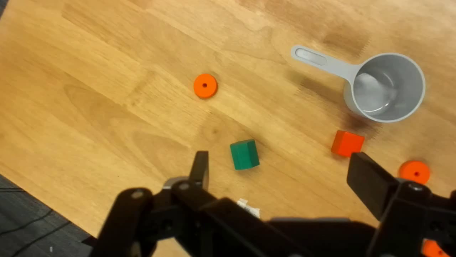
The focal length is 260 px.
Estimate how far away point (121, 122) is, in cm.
42.9
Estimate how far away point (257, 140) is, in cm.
40.5
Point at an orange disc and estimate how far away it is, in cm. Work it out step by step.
Pixel: (205, 84)
Opposite edges: (193, 86), (217, 86)
Size in the image = 217 - 193 = 24 px
Physical size: about 3.7 cm
Distance = focal length * physical size / size in the image = 260 * 3.7 / 24 = 40.1 cm
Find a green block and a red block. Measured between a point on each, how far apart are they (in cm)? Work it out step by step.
Green block: pixel (244, 154), depth: about 37.0 cm
Red block: pixel (347, 145), depth: about 35.7 cm
Gap across the image: about 14.0 cm
Depth gap = 37.0 - 35.7 = 1.3 cm
Total distance = sqrt(gap across the image^2 + depth gap^2) = sqrt(14.0^2 + 1.3^2) = 14.1 cm
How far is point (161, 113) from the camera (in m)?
0.420
